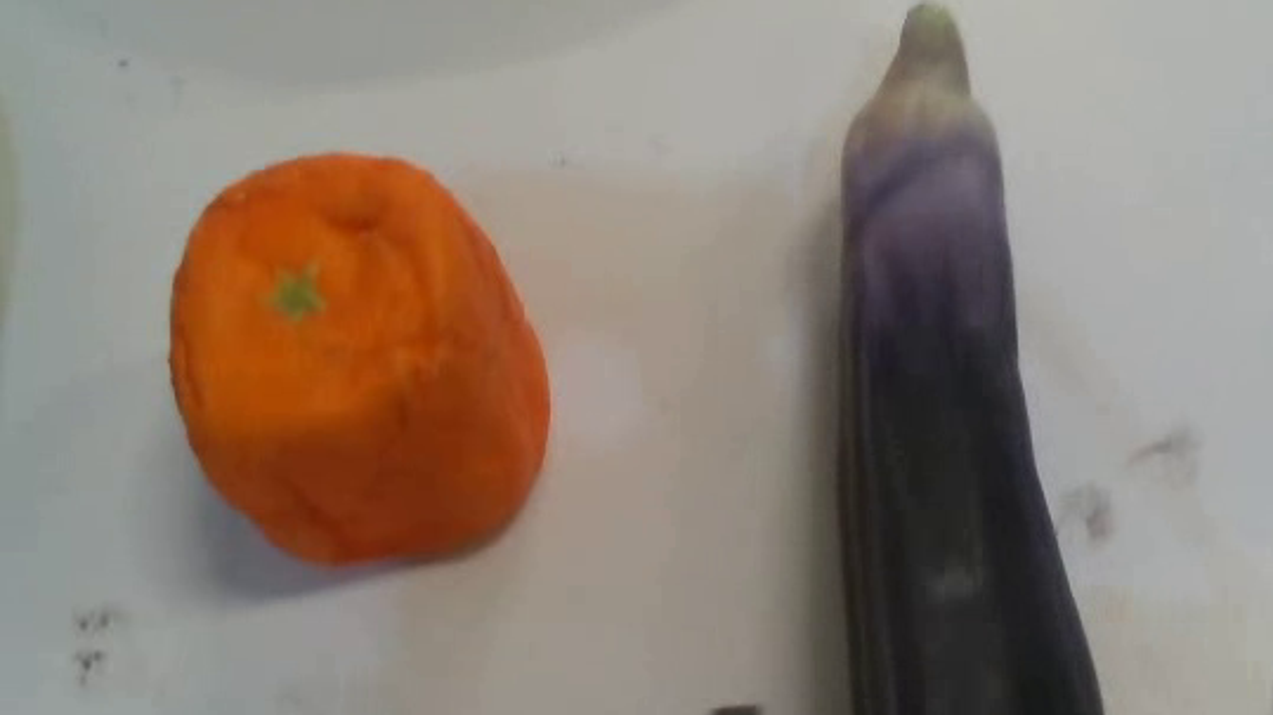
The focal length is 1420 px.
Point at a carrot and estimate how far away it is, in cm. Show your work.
Pixel: (357, 357)
Opposite edges: (347, 155), (371, 562)
Span in pixels = √((371 − 347)² + (562 − 155)²) = 408 px
True span ≈ 6.9 cm
Depth = focal length × true span ÷ span in pixels = 1420 × 6.9 ÷ 408 = 24.0 cm
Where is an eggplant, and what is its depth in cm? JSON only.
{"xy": [969, 534], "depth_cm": 23.6}
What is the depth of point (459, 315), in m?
0.23
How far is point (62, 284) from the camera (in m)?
0.28
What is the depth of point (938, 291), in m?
0.26
